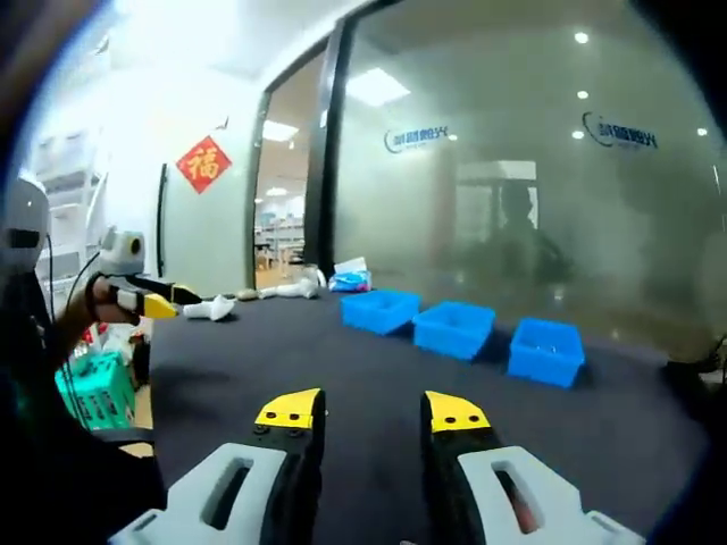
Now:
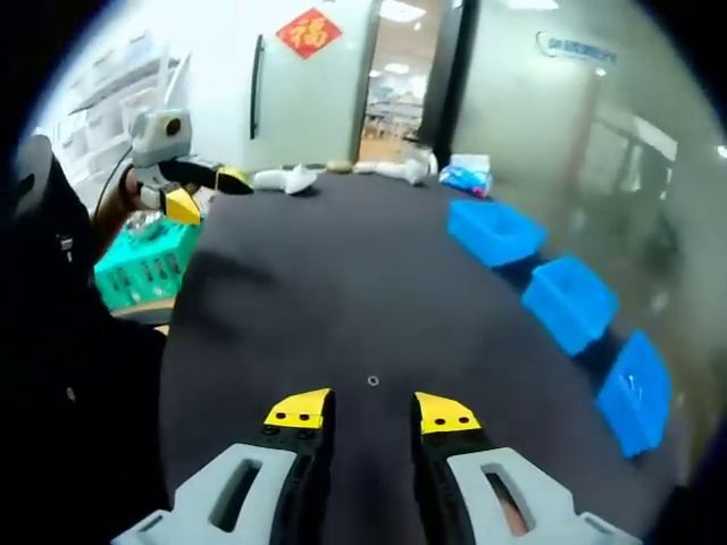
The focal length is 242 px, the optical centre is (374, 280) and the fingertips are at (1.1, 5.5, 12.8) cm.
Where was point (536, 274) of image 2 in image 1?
[415, 320]
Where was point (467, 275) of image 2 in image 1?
[368, 346]
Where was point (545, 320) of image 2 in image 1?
[440, 349]
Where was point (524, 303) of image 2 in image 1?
[418, 346]
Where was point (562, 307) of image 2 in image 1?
[450, 333]
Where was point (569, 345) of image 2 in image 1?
[466, 355]
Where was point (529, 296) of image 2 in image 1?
[419, 338]
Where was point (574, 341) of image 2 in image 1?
[468, 350]
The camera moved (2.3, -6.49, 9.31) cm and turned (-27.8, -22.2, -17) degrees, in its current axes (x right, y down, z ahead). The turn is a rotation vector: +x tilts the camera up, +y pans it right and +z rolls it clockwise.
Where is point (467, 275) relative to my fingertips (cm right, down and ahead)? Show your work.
Same point in image 1: (368, 346)
Lens distortion: small
Without the rotation = (368, 346) rotated by (27.8, 22.2, 17) degrees = (464, 237)
Disparity in y = 237 − 275 = -38 px
Pixels from centre = 237 − 280 = -43 px
Depth = (focal length × move down − pixels from centre × move ahead) / disparity = (242 × (-6.49) − (-43) × 9.31) / (-38) = (-1570.58 − (-400.33)) / (-38) = -1170.25 / (-38) = 30.8 cm
Right of the camera ≈ 12.5 cm
Down from the camera ≈ -0.8 cm
Offset = (right, down, depth) − fingertips = (12.5, -0.8, 30.8) − (1.1, 5.5, 12.8) = (11.4, -6.3, 18.0) cm
Would the fingertips close on that exact spot? no
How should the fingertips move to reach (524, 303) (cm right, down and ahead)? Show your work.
Same point in image 1: (418, 346)
Lens distortion: large, but it has little effect on this depth
Without the rotation = (418, 346) rotated by (27.8, 22.2, 17) degrees = (519, 254)
Disparity in y = 254 − 303 = -49 px
Pixels from centre = 254 − 280 = -26 px
Depth = (focal length × move down − pixels from centre × move ahead) / disparity = (242 × (-6.49) − (-26) × 9.31) / (-49) = (-1570.58 − (-242.06)) / (-49) = -1328.52 / (-49) = 27.1 cm
Right of the camera ≈ 19.6 cm
Down from the camera ≈ 3.0 cm
Offset = (right, down, depth) − fingertips = (19.6, 3.0, 27.1) − (1.1, 5.5, 12.8) = (18.5, -2.5, 14.3) cm
Would the fingertips close on that exact spot? no
